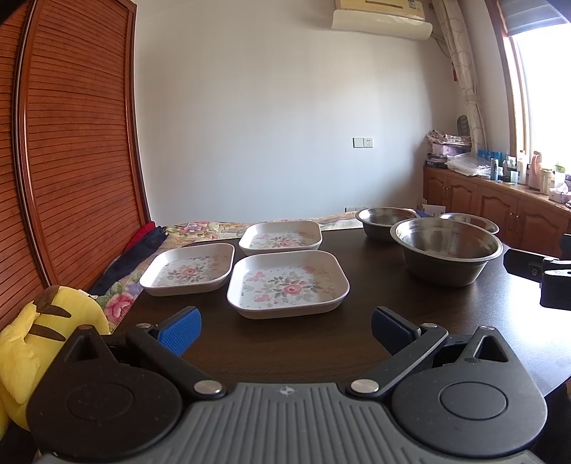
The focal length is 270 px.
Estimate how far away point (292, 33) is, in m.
1.682
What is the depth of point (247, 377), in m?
0.221
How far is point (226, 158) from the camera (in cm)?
206.4
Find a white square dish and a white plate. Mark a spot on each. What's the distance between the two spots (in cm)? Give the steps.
White square dish: pixel (284, 236), depth ≈ 54.0 cm
White plate: pixel (288, 284), depth ≈ 36.9 cm
Gap across the image ≈ 7.5 cm
Depth gap = 54.0 - 36.9 = 17.1 cm
Distance = √(gap across the image² + depth gap²) = √(7.5² + 17.1²) = 18.7 cm
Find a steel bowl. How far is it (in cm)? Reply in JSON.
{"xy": [450, 240], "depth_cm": 38.3}
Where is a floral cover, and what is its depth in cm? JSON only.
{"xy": [120, 297], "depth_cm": 70.6}
